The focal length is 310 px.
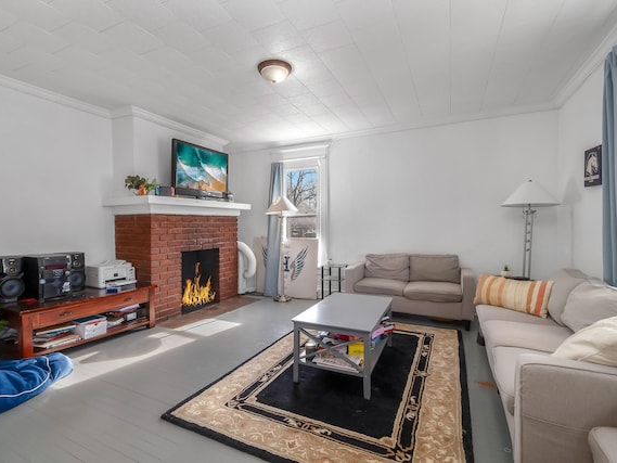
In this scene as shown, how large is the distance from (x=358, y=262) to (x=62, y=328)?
11.0ft

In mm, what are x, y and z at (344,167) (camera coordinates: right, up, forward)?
(550, 985, 4709)

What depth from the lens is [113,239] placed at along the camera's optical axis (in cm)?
382

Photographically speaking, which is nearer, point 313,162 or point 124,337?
point 124,337

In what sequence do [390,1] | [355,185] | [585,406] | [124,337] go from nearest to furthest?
[585,406] < [390,1] < [124,337] < [355,185]

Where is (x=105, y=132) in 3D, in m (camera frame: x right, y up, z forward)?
(-2.49, 1.21, 3.73)

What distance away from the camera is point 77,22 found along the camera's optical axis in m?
2.05

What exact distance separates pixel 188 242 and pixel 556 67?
14.3 ft

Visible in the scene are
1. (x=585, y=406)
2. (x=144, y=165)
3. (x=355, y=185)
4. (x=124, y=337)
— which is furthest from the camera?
(x=355, y=185)

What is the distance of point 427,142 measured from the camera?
13.8ft

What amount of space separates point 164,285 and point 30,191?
1630 mm

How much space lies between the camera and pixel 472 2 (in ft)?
6.24

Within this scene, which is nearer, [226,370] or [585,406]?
[585,406]

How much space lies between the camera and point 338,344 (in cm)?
228

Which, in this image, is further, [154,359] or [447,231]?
[447,231]

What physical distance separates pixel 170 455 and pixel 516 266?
405cm

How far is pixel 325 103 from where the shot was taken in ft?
11.4

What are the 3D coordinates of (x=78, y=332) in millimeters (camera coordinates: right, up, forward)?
(-2143, -941, 2822)

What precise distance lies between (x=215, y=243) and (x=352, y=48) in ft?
10.6

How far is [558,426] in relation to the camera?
4.00 feet

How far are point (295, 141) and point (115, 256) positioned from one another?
308 centimetres

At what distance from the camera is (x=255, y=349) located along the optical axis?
2868 mm

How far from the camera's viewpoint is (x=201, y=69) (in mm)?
2695
